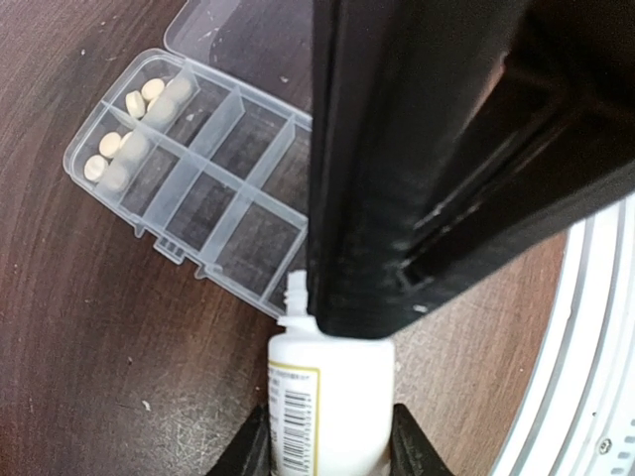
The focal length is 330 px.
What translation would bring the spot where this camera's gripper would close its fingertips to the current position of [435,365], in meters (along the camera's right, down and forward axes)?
(0.043, -0.006, 0.031)

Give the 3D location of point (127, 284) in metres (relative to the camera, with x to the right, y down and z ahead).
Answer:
(-0.080, 0.014, 0.117)

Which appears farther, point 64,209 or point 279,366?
point 64,209

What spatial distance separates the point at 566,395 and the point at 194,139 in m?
0.209

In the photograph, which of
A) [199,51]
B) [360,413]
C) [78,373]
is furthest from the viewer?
[199,51]

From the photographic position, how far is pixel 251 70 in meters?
0.132

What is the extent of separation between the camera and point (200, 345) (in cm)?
11.7

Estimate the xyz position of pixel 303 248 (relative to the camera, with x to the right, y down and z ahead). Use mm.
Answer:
(-9, 0, 122)

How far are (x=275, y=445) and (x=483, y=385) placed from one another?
0.318ft

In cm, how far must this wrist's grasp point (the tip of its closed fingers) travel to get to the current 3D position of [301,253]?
5.9

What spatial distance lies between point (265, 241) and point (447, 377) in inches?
3.58

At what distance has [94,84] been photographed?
4.97 inches

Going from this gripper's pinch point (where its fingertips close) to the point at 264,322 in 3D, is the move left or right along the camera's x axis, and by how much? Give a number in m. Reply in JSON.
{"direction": "left", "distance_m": 0.024}

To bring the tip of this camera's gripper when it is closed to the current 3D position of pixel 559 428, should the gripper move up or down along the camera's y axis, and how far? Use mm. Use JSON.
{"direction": "down", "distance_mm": 39}

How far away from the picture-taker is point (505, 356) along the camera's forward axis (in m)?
0.127

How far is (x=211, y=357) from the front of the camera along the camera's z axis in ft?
0.385

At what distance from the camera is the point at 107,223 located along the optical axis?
0.120 m

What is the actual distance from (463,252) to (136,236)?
121 millimetres

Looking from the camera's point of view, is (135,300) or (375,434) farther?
(135,300)

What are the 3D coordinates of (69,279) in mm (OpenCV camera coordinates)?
(-111, 13, 115)

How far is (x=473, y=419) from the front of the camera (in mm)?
122

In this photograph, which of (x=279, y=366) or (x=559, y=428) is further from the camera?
(x=559, y=428)

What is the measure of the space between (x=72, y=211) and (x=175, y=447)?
0.362 feet

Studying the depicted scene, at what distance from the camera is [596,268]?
0.449ft

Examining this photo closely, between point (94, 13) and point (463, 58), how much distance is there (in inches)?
8.79

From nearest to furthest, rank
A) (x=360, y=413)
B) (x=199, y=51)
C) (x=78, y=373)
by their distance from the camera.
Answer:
(x=360, y=413)
(x=78, y=373)
(x=199, y=51)

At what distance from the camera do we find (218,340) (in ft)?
0.388
